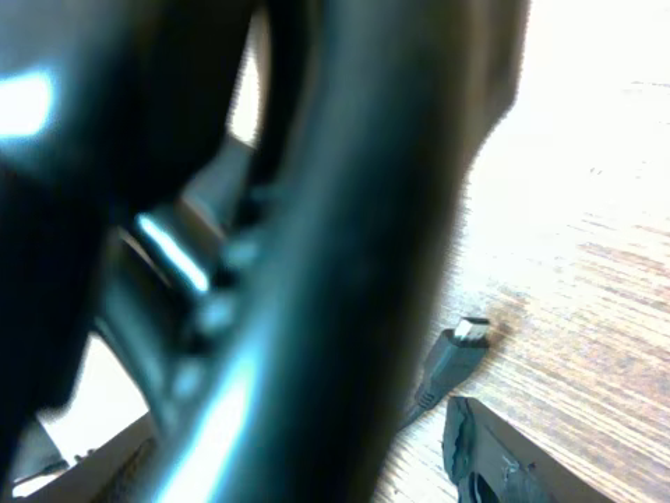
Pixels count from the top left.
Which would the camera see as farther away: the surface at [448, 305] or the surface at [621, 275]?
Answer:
the surface at [448, 305]
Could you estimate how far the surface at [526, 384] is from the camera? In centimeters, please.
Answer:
about 18.4 centimetres
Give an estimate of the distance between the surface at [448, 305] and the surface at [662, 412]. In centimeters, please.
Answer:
about 8.3 centimetres
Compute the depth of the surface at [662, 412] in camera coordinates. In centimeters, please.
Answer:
about 15.7 centimetres
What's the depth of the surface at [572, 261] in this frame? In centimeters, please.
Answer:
about 17.1 centimetres
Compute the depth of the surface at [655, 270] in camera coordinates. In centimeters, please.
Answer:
about 15.5 centimetres
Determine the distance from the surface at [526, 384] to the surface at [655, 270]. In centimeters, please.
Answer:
about 6.4 centimetres
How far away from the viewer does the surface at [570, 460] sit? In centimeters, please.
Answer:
about 17.7 centimetres
